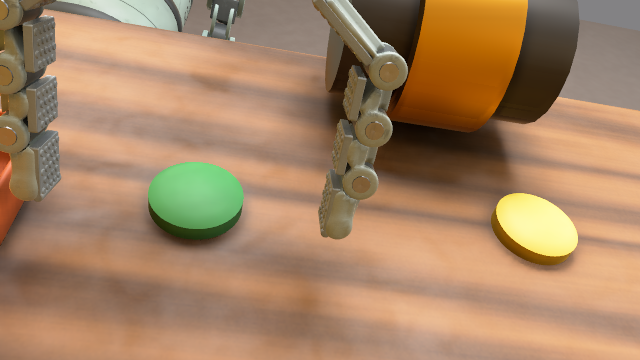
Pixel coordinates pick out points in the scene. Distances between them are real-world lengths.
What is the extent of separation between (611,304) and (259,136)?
21.8 centimetres

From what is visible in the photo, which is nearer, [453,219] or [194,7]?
[453,219]

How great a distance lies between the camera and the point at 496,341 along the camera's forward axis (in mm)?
272

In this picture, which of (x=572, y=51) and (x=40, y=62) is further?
(x=572, y=51)

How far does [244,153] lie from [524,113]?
171 millimetres

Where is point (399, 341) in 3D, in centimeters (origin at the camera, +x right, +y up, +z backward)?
(3.7, -7.4, -26.2)

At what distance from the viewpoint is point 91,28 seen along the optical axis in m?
0.40

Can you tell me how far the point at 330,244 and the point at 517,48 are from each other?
0.14m

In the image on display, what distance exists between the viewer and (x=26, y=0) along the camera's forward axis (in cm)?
20.3

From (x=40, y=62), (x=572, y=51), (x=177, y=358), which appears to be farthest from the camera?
(x=572, y=51)

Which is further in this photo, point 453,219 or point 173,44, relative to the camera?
point 173,44

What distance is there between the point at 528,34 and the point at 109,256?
24.9 centimetres

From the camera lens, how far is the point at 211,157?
1.071 ft

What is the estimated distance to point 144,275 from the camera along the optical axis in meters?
0.26

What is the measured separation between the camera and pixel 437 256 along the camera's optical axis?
0.999ft

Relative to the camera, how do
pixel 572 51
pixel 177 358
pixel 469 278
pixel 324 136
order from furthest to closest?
1. pixel 324 136
2. pixel 572 51
3. pixel 469 278
4. pixel 177 358

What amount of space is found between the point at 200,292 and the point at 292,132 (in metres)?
0.13

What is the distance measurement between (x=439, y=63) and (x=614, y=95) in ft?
7.07

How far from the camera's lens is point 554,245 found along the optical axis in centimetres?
31.2

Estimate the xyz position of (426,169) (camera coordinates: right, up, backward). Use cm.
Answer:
(6.6, 0.7, -35.6)

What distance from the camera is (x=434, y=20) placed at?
0.30 metres

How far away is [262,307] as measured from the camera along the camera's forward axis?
26.1cm

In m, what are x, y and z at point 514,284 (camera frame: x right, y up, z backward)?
(0.102, -0.055, -0.301)
